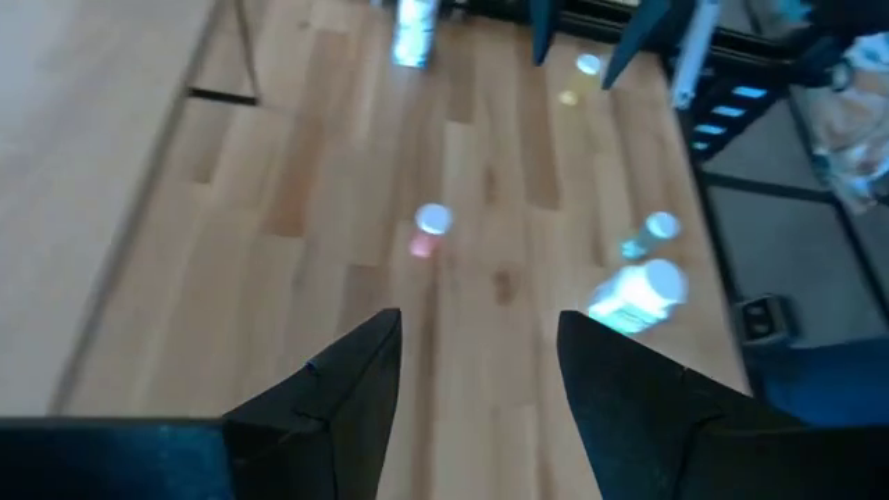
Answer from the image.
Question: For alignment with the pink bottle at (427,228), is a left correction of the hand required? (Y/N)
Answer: Y

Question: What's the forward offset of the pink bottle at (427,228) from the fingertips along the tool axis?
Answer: 0.273 m

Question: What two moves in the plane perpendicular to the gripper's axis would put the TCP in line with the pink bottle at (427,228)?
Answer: 0.029 m left; 0.055 m down

